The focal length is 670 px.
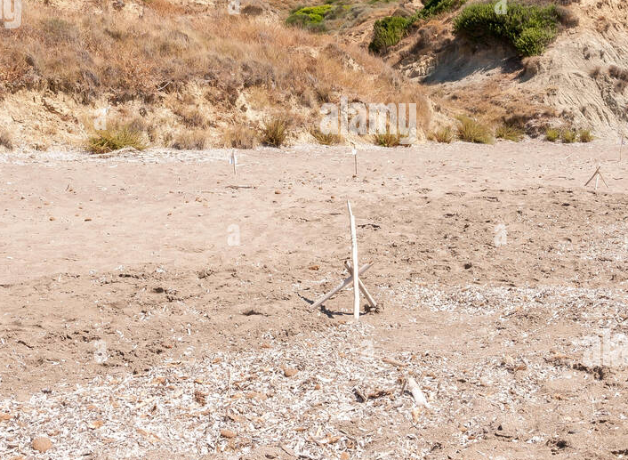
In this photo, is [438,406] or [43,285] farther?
[43,285]

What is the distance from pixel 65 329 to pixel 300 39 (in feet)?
48.8

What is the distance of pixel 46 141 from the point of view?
12.5 metres

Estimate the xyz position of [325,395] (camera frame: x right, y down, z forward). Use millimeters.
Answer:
(79, 1030, 4361)

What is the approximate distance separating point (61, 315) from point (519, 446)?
3.61 metres

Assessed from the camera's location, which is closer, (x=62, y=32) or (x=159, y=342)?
(x=159, y=342)

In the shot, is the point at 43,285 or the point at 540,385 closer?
the point at 540,385

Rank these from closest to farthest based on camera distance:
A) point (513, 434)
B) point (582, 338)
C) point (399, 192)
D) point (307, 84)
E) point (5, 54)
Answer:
point (513, 434), point (582, 338), point (399, 192), point (5, 54), point (307, 84)

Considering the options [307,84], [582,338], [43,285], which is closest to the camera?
[582,338]

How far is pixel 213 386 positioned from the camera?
179 inches

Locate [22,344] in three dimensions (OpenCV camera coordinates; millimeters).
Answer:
(-2044, 793, 5043)

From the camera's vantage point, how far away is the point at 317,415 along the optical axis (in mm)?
4126

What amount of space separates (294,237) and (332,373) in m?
3.22

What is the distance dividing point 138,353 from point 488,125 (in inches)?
580

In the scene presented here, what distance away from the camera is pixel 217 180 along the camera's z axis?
35.3ft

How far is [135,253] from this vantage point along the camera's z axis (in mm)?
7056

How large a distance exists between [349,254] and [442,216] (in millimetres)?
2032

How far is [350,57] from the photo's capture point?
18.9m

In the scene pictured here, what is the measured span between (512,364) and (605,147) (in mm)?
14162

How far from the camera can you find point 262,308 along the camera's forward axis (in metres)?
5.74

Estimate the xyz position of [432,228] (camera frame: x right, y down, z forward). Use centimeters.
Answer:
(143, -2, 803)

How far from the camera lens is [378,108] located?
15963 mm

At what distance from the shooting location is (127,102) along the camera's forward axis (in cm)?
1397
